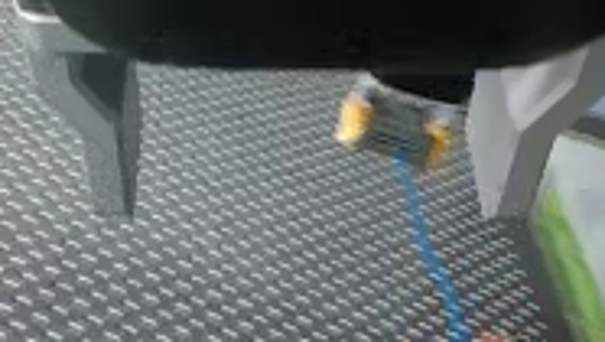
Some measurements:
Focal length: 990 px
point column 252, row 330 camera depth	0.59 meters
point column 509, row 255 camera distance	0.80 meters
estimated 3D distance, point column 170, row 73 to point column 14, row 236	0.28 meters
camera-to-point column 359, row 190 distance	0.79 meters
